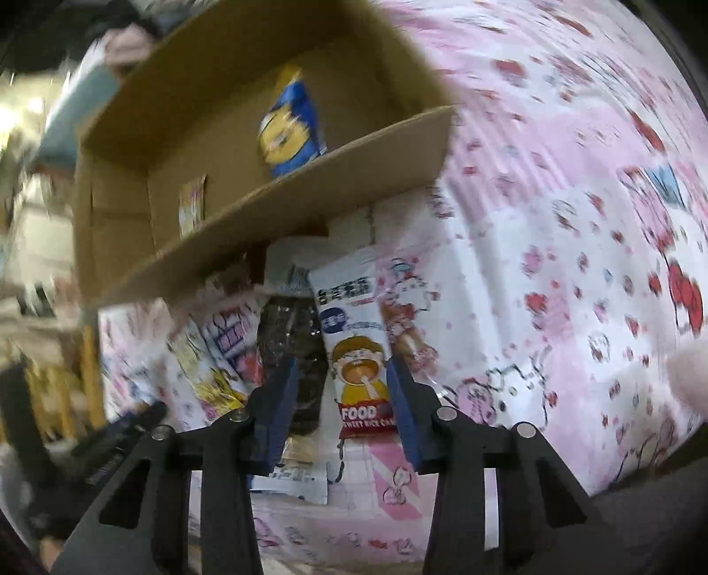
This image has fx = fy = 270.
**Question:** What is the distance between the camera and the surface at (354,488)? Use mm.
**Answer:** about 144 millimeters

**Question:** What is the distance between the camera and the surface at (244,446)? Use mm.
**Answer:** about 67 millimeters

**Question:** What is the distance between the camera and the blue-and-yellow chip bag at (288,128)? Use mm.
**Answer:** about 143 millimeters

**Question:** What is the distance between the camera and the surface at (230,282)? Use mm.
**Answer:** about 188 millimeters

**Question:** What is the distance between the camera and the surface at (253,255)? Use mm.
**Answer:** about 182 millimeters

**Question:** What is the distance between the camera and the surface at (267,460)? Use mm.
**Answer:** about 64 millimeters

